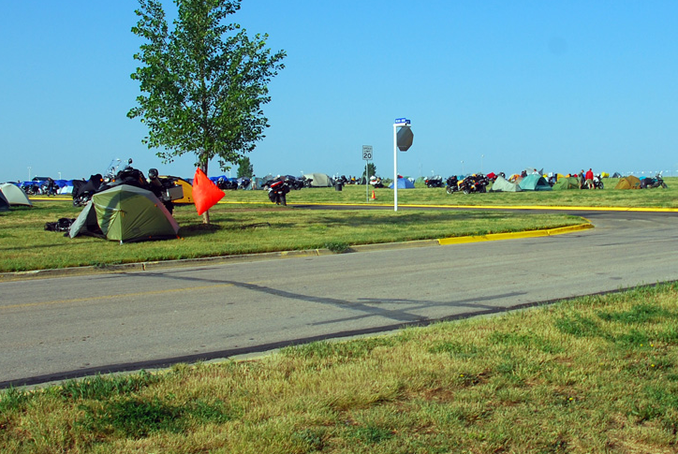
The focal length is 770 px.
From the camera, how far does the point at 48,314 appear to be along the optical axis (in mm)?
9407

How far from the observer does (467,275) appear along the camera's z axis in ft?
39.8

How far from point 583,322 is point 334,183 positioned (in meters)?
63.0

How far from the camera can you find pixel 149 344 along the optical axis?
7575 mm

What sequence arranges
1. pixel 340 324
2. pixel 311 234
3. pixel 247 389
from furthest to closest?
pixel 311 234 > pixel 340 324 > pixel 247 389

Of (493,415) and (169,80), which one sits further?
(169,80)

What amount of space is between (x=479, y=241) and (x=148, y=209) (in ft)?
26.3

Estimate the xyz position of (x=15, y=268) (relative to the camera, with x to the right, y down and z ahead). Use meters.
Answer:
(-5.64, 0.71, 13.98)

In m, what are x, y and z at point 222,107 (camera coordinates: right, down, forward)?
(-3.21, -3.33, 21.58)

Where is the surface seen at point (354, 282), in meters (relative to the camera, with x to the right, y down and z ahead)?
(0.24, 0.83, 11.72)

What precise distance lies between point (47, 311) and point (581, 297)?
6526 mm

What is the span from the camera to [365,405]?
16.9 ft

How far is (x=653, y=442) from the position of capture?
14.5ft

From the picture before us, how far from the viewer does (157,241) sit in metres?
18.8

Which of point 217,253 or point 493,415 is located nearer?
point 493,415

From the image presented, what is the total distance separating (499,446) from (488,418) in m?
0.48

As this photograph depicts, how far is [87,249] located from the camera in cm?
1696

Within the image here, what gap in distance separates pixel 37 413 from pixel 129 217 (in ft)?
44.6

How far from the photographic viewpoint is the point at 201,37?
21631 millimetres

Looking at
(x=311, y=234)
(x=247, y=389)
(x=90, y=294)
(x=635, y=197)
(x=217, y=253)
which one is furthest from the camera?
(x=635, y=197)

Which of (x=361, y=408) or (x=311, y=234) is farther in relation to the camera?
(x=311, y=234)

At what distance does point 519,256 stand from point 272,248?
5272 mm

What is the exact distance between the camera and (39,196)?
68958mm
